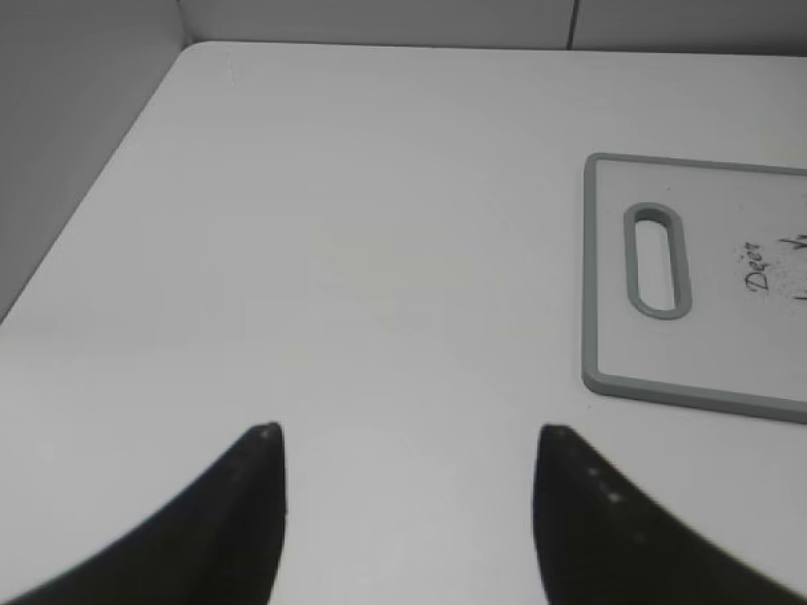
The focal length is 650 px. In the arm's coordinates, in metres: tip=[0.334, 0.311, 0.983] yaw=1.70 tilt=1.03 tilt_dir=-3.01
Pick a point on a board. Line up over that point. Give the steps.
Board: at (731, 342)
Going straight down, the gripper lands: below the picture
Offset right in the picture ~ 0.201 m
Offset up in the picture ~ 0.185 m
Picture right, in the arm's axes = (cos(yaw), sin(yaw)) = (cos(1.70), sin(1.70)) = (-0.129, 0.992)
Picture up, in the arm's axes = (-sin(yaw), cos(yaw)) = (-0.992, -0.129)
Move = offset right * picture right + offset up * picture up = 0.201 * (-0.129, 0.992) + 0.185 * (-0.992, -0.129) = (-0.209, 0.176) m
New position = tip + move = (0.334, 0.311) + (-0.209, 0.176) = (0.125, 0.487) m
Length of the move = sqrt((-0.209)**2 + 0.176**2) = 0.273 m
Lined up to begin with (within 0.02 m)? 0.273 >= 0.02, so no
